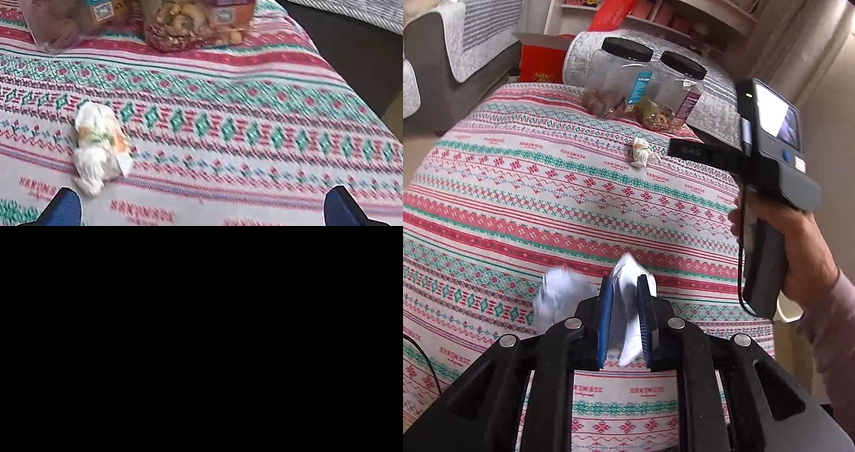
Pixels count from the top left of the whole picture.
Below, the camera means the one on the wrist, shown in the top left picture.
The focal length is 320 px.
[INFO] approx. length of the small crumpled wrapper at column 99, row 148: 5.2 cm
